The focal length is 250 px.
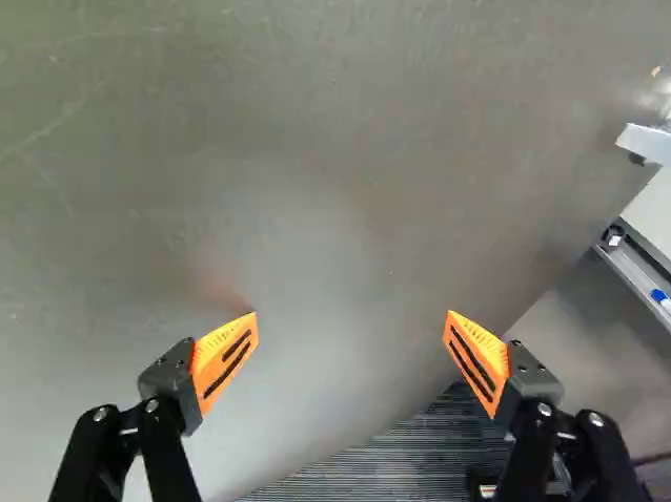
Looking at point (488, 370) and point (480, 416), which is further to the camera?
point (480, 416)

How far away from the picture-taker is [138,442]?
98mm

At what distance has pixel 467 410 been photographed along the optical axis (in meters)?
0.912

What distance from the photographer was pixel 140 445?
3.60 inches

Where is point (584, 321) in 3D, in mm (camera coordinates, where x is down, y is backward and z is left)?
(231, -761, -813)

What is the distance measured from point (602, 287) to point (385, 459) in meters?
0.887

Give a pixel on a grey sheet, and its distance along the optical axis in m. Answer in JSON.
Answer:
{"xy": [383, 461], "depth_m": 0.791}

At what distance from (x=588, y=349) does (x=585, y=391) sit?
0.132 metres

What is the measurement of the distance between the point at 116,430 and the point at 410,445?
101.1 centimetres

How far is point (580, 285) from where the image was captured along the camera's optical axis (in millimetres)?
794

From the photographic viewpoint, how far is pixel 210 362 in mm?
129

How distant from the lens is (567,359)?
0.793 m

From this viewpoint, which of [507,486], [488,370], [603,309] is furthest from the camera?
[603,309]

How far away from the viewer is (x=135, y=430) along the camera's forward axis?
97 mm

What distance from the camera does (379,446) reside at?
2.692 ft

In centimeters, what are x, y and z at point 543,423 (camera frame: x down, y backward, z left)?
(6.8, -9.0, -8.2)

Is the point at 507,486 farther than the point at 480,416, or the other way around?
the point at 480,416
